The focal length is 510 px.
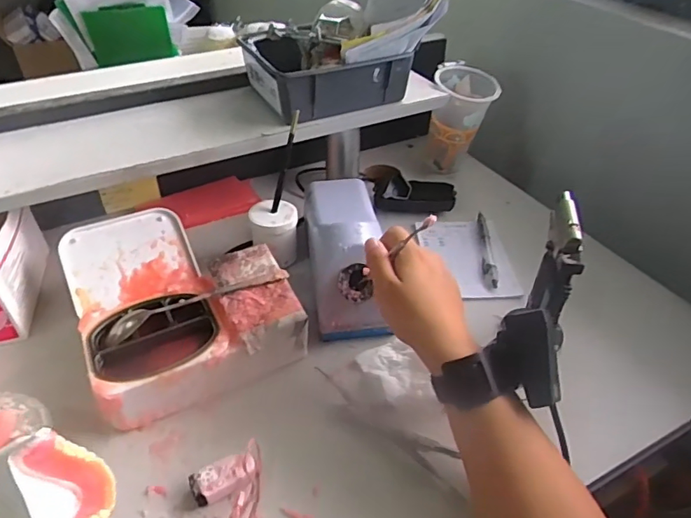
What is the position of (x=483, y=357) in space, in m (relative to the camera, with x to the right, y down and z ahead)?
(0.102, 0.073, 0.373)

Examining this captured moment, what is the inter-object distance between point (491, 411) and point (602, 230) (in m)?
0.42

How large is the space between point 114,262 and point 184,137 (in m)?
0.16

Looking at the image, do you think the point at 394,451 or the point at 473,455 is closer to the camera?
the point at 473,455

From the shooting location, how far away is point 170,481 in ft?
1.34

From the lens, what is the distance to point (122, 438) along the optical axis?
1.443ft

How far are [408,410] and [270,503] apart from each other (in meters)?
0.14

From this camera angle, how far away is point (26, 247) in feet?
1.79

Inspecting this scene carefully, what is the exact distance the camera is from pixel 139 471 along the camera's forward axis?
1.363 feet

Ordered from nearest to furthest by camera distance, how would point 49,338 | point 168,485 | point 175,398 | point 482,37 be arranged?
point 168,485 → point 175,398 → point 49,338 → point 482,37

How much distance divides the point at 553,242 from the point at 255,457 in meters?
0.31

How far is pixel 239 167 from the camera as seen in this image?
0.75m

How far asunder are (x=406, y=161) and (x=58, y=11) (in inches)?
21.82

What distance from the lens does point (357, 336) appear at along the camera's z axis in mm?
520

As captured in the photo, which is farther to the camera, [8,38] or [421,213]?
[8,38]

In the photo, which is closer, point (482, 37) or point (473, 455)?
point (473, 455)

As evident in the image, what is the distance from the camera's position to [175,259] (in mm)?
551

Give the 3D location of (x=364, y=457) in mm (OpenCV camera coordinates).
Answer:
(16, 166, 422)

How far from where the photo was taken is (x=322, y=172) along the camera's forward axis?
74.0cm

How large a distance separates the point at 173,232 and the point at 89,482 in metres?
0.31

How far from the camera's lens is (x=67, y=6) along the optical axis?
0.72m

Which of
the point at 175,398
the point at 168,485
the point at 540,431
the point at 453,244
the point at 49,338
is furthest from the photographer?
the point at 453,244

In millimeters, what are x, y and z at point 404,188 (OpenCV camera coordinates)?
(79, -95, 681)
